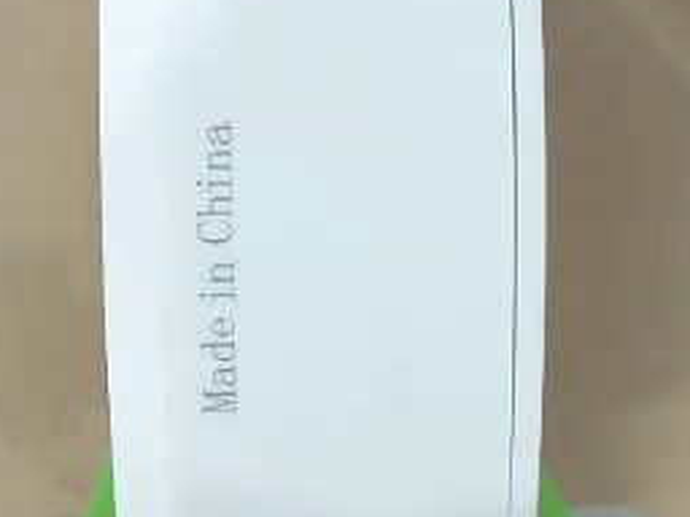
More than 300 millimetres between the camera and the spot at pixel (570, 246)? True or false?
false
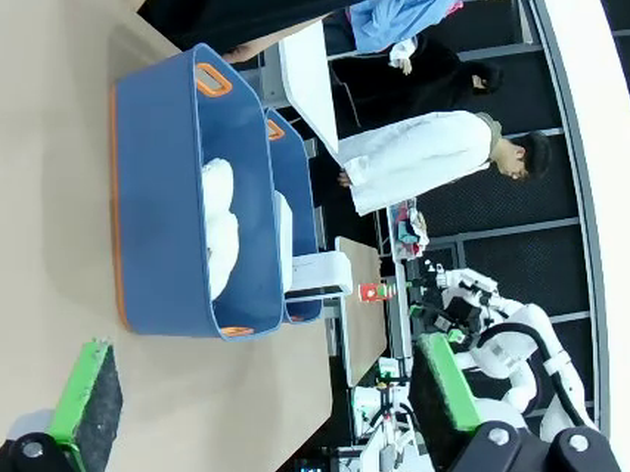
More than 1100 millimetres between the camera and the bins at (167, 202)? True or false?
false
